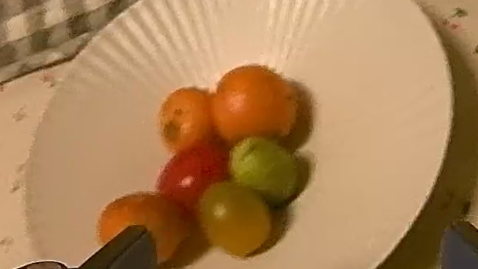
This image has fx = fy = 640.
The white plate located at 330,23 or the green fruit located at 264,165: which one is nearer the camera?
green fruit
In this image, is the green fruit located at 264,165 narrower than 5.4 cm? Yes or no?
Yes.
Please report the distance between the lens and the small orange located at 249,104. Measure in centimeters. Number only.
29.2
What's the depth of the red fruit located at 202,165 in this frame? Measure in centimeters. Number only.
28.5
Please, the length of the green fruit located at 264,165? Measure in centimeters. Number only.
3.4
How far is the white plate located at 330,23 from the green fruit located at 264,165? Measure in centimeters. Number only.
8.7
